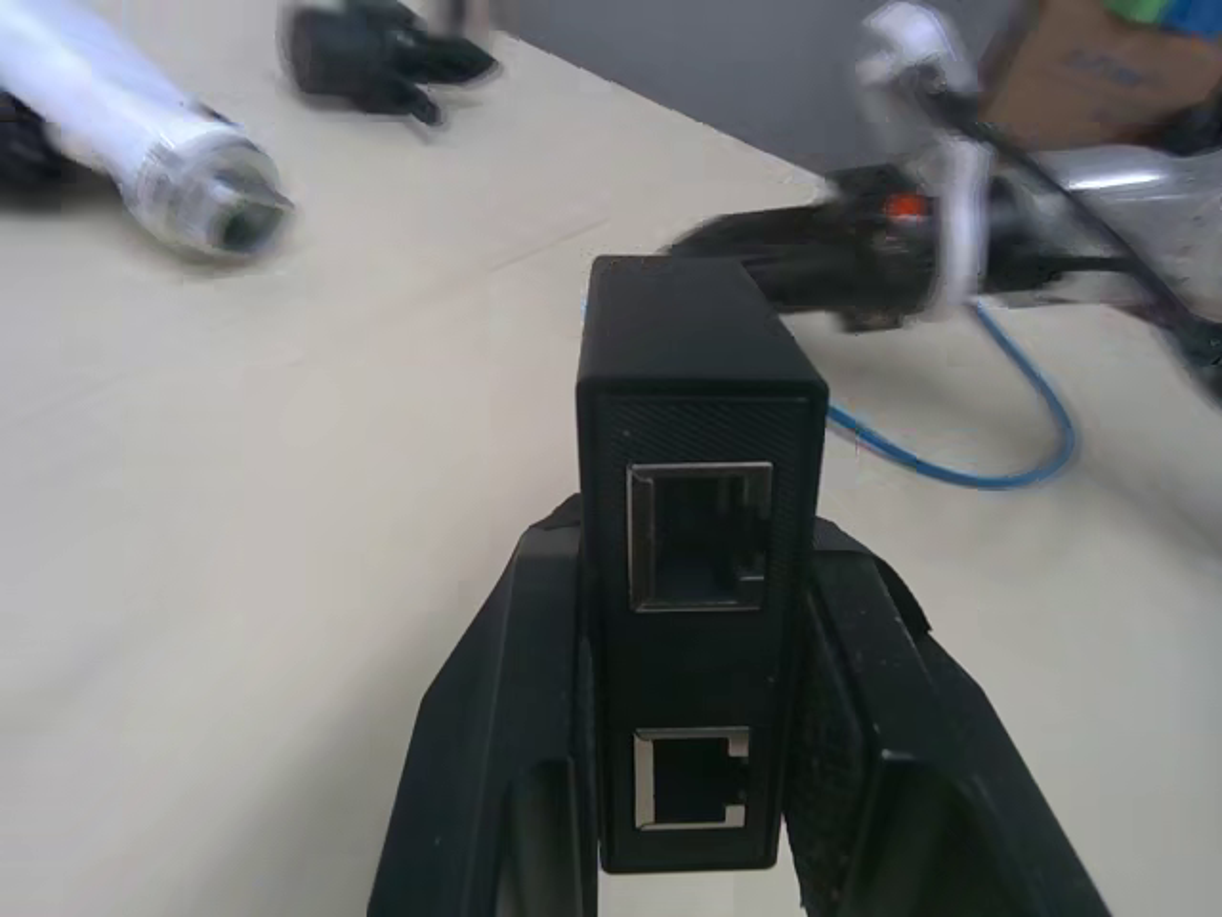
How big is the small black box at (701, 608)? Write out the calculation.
Physical size ~ 7.3 cm
Endpoints: (701, 260), (701, 868)
Size in pixels = 868 - 260 = 608 px
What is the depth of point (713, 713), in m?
0.073
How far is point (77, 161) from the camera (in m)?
0.278
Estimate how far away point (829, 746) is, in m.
0.065
